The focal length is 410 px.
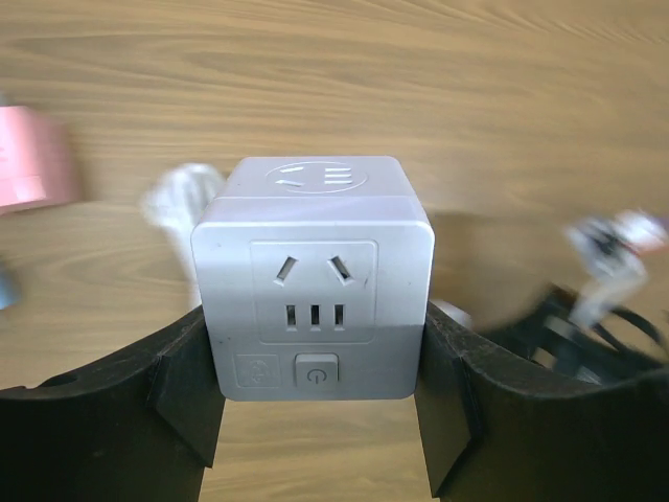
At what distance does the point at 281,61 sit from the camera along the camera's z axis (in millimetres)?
335

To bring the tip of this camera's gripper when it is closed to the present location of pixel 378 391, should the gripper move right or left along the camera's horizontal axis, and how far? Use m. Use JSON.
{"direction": "right", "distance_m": 0.018}

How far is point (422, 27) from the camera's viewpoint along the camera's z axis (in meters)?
0.357

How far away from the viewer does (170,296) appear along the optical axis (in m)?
0.338

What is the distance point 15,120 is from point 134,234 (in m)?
0.108

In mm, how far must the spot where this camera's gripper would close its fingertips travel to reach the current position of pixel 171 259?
227

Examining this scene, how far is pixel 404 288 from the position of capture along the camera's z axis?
10.5 cm

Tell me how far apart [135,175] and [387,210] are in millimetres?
283

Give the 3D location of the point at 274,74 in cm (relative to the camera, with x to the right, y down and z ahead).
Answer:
(-5.2, -15.0, 33.5)

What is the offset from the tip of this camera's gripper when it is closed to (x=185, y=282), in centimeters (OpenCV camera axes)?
(-12.0, 0.5, 19.0)

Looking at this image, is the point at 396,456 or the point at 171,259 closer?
the point at 171,259

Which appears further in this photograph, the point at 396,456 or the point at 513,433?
the point at 396,456

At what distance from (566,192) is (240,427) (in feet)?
1.268

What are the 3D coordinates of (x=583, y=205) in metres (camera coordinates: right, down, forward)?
(0.252, -0.053, 0.416)

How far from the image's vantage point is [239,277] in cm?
10.2

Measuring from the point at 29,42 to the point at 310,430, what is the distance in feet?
1.260

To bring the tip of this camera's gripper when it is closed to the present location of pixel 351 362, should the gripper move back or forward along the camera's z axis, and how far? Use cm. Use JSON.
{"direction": "back", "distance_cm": 3.5}

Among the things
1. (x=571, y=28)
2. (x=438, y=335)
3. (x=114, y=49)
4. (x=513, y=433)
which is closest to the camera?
(x=513, y=433)

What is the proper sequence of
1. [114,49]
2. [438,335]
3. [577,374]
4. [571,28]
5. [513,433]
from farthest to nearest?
[571,28]
[114,49]
[577,374]
[438,335]
[513,433]

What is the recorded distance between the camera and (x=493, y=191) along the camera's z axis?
39.1cm

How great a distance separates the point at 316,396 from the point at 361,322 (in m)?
0.029

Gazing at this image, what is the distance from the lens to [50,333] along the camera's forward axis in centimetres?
32.1

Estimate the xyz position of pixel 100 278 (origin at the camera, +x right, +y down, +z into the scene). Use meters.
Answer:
(-0.189, 0.017, 0.324)

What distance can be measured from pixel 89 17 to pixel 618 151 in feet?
1.617

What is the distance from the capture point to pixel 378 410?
0.392 metres

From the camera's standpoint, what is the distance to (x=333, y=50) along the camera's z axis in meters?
0.343

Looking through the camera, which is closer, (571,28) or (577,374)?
(577,374)
